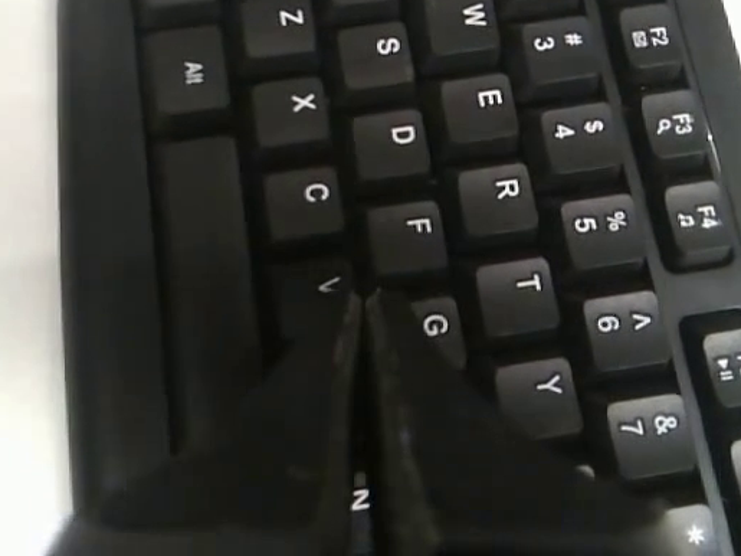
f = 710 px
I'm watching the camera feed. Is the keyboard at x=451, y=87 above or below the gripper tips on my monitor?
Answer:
Above
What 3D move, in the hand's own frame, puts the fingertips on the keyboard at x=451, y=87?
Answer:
Right: 0.019m / up: 0.040m / forward: 0.043m
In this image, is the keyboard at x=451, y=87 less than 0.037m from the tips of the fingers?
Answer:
No
